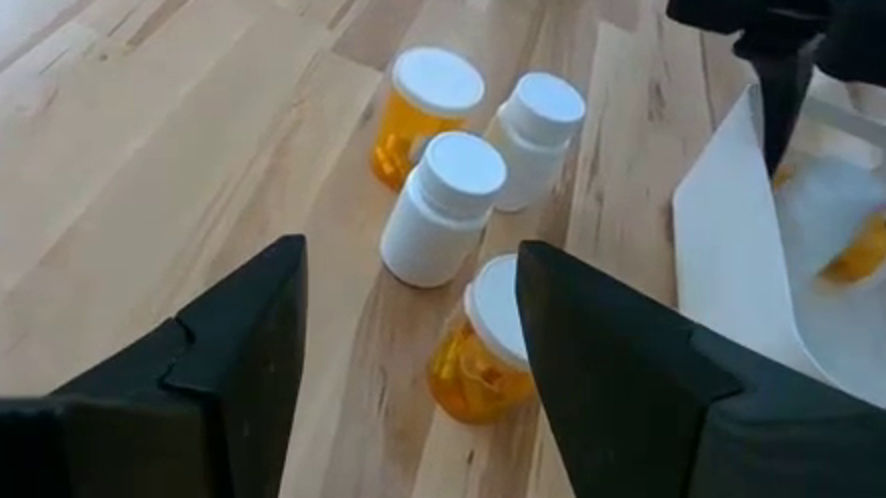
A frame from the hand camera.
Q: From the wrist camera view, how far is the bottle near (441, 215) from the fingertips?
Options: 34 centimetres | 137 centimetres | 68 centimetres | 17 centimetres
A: 17 centimetres
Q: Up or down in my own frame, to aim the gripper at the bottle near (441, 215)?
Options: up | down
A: down
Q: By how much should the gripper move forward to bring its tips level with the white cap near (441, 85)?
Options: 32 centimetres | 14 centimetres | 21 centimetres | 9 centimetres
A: 21 centimetres
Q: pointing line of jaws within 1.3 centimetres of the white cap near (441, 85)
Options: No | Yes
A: No
